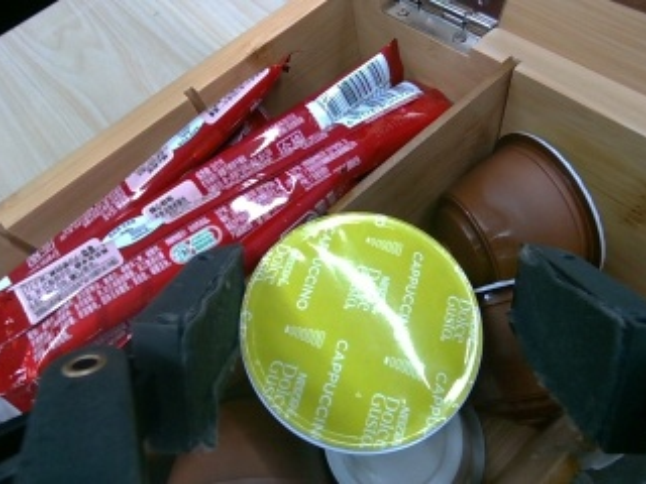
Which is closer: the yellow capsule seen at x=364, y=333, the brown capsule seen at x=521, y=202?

the yellow capsule

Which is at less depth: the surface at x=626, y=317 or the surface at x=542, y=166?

the surface at x=626, y=317

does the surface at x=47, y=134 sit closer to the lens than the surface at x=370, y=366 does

nope

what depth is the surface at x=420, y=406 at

about 9 cm

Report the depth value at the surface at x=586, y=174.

about 12 cm

